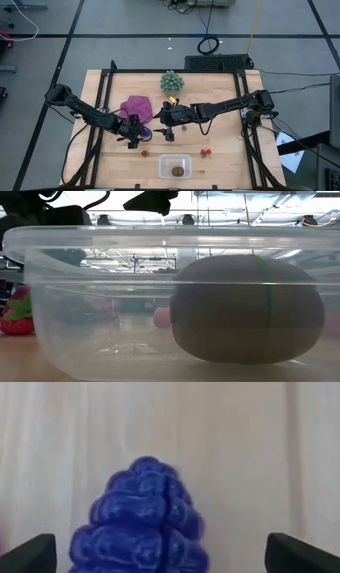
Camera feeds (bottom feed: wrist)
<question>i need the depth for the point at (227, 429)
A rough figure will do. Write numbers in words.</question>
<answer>seventeen centimetres</answer>
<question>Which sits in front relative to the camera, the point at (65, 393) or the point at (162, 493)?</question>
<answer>the point at (162, 493)</answer>
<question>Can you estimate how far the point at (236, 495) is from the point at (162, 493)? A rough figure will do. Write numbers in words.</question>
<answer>five centimetres</answer>
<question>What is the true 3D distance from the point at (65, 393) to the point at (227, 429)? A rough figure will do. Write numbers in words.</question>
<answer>eight centimetres</answer>
